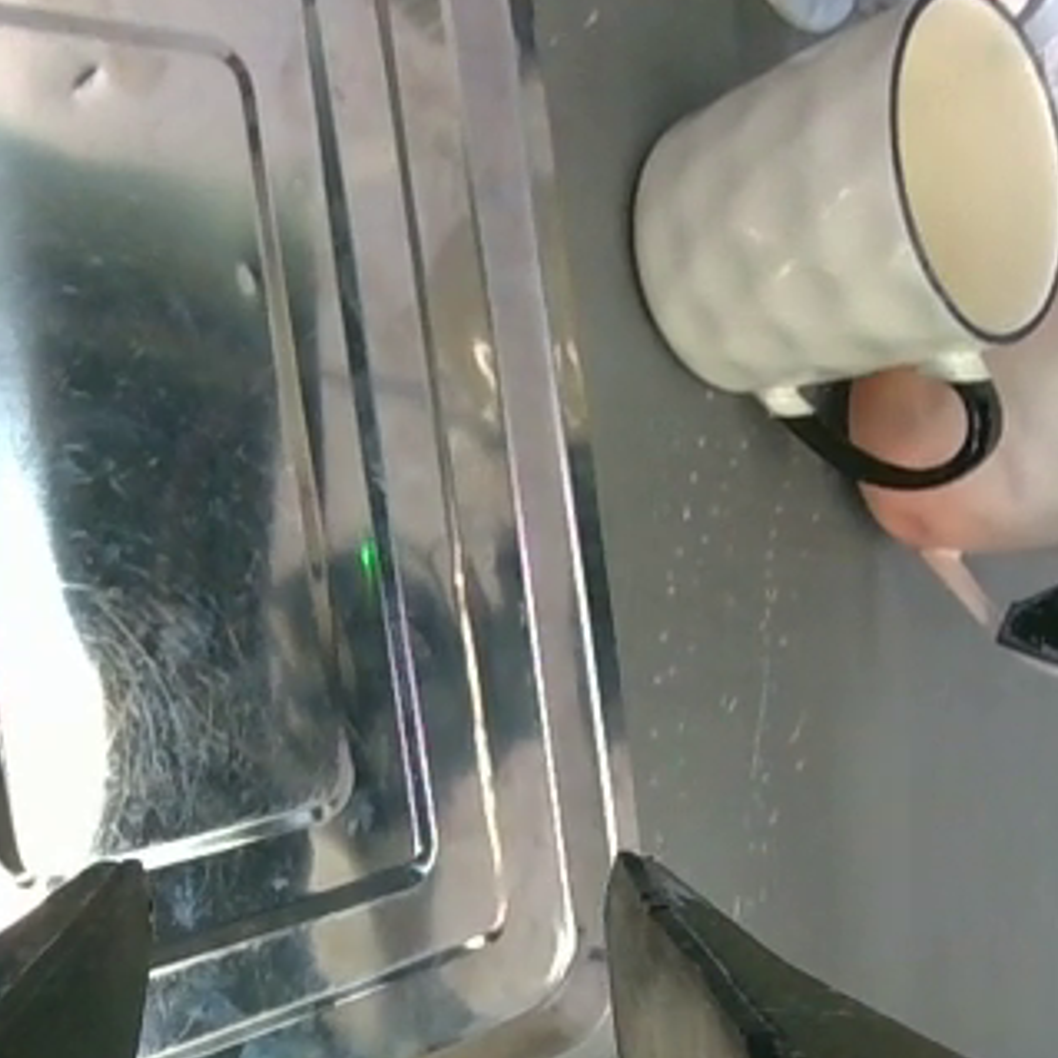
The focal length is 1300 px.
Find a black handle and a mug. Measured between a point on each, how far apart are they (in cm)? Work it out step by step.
Black handle: pixel (980, 399), depth ≈ 34.3 cm
Mug: pixel (854, 217), depth ≈ 31.2 cm
Difference across the image ≈ 5.8 cm
Depth difference = 34.3 - 31.2 = 3.1 cm
Straight-line distance = √(difference across the image² + depth difference²) = √(5.8² + 3.1²) = 6.6 cm
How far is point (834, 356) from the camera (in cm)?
35.0
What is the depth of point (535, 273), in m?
0.341
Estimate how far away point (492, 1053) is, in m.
0.336
